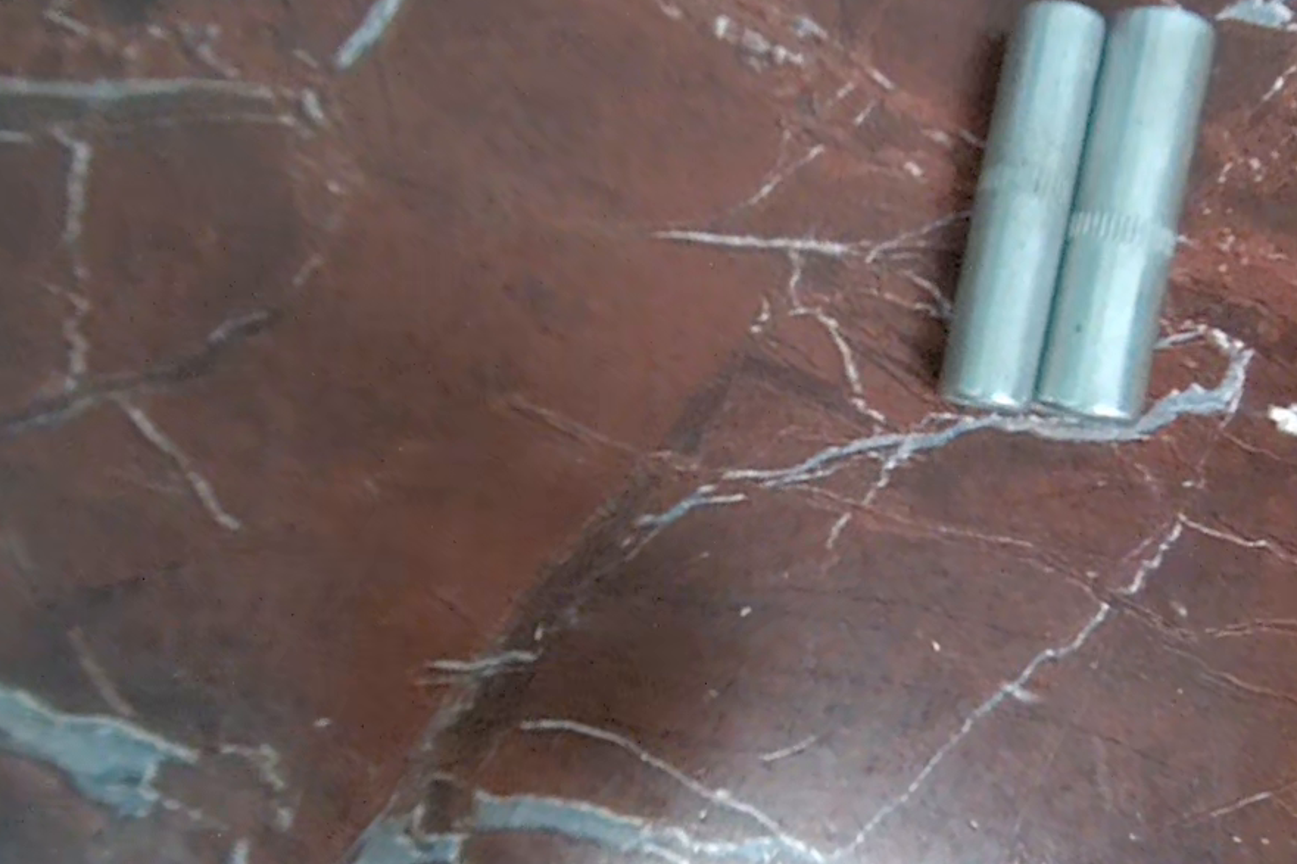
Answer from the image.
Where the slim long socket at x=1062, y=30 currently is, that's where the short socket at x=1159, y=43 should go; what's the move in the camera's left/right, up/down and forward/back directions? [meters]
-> Left by 0.012 m, then up by 0.001 m, then back by 0.001 m
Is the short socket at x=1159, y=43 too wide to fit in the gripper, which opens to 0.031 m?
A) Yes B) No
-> B)
